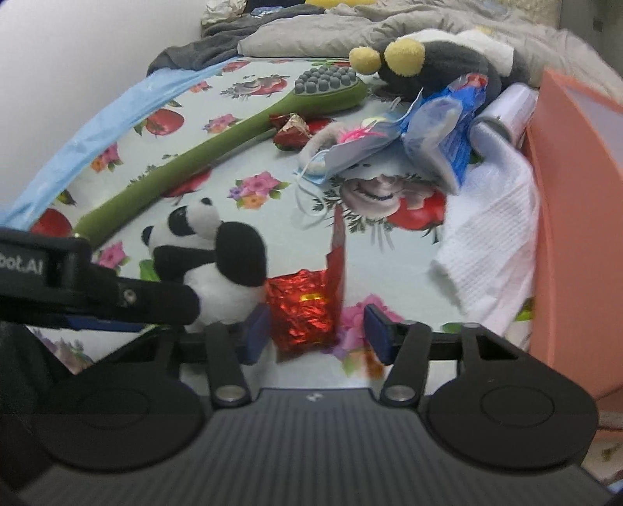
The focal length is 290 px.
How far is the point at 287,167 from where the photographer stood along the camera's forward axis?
0.299 m

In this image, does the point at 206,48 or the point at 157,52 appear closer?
the point at 206,48

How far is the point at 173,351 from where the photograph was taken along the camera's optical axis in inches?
2.83

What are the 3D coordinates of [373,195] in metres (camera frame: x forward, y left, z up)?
(0.258, -0.052, 0.041)

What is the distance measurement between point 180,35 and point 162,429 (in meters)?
1.944

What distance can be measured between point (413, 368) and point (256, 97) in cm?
47.1

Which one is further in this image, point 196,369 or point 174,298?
point 196,369

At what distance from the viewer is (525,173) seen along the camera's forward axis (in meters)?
0.183

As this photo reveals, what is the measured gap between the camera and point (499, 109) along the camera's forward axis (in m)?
0.260

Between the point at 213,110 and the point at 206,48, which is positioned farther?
the point at 206,48

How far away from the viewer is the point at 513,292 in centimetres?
16.5

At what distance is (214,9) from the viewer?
129.4 centimetres

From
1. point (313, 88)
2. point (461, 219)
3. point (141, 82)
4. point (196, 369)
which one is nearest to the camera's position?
point (196, 369)

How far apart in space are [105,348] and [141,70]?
158.3cm

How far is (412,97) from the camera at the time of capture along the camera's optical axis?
369mm

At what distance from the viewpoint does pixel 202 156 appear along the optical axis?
0.300 m

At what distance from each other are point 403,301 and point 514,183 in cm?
12.9

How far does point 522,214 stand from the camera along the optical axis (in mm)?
173

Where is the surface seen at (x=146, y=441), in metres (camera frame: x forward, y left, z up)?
(0.036, 0.031, -0.037)

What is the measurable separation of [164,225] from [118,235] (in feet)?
0.448

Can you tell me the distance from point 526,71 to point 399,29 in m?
0.275

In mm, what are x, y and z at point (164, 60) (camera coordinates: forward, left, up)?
(735, 511, 607)

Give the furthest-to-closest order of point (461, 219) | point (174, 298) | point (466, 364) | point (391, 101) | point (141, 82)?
1. point (141, 82)
2. point (391, 101)
3. point (461, 219)
4. point (174, 298)
5. point (466, 364)
